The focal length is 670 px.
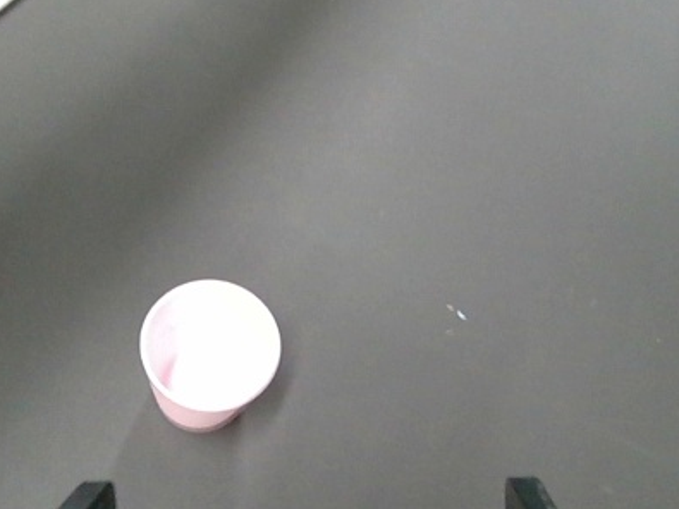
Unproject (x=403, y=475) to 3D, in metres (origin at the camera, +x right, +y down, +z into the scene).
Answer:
(0.043, 0.150, 0.446)

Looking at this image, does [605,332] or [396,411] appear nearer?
[396,411]

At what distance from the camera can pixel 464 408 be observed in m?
0.48

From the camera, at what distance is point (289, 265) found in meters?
0.50

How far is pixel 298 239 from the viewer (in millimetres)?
517

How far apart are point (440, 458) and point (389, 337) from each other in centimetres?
9.4

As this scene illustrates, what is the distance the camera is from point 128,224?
1.594 feet

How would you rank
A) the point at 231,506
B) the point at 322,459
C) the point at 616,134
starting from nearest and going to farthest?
the point at 231,506 → the point at 322,459 → the point at 616,134

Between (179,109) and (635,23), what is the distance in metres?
0.56

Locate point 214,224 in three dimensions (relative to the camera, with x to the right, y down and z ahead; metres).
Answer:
(-0.094, -0.022, 0.503)

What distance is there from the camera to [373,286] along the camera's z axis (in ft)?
1.68

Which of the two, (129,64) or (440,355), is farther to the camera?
(129,64)

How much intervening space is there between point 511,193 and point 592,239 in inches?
3.34

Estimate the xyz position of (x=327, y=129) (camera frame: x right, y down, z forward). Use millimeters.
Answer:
(-10, -107, 579)

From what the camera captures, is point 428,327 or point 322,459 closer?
point 322,459

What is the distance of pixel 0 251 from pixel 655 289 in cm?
53.0

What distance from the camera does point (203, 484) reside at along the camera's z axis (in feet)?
1.35

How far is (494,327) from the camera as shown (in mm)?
523

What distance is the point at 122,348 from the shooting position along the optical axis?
1.445ft

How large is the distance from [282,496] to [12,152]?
0.31 metres

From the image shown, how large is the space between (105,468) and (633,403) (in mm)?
394

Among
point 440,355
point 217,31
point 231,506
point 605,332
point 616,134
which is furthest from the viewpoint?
point 616,134

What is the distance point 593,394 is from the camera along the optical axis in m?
0.52
